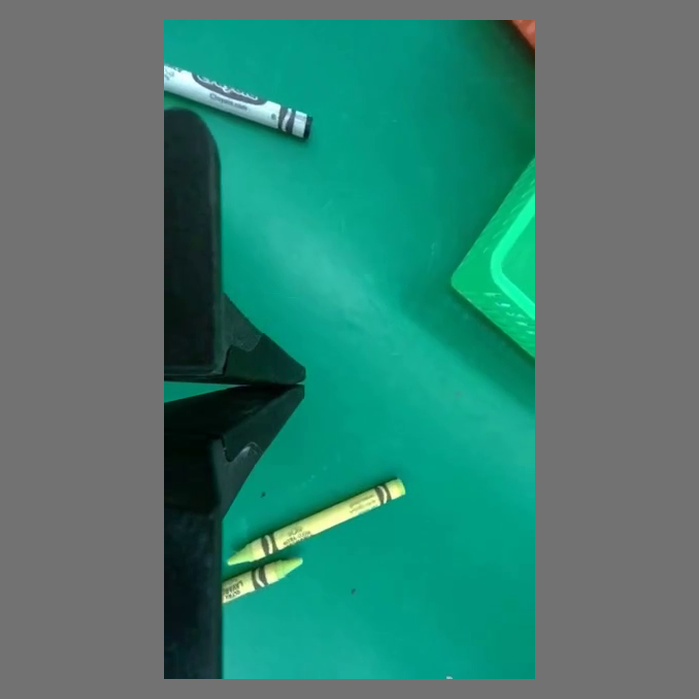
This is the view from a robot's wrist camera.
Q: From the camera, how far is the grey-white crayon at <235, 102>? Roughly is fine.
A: That's 6 in.
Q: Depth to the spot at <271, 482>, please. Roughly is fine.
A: It's about 7 in away.
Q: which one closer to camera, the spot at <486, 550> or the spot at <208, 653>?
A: I'd say the spot at <208, 653>.
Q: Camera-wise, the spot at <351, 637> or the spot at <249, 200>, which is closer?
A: Should be the spot at <249, 200>.
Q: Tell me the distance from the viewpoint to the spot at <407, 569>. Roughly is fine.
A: The spot at <407, 569> sits about 8 in away.
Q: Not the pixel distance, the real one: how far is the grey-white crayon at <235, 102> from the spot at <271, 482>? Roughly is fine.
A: That's roughly 7 in.
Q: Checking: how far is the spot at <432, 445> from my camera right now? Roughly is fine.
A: I'd say 7 in.
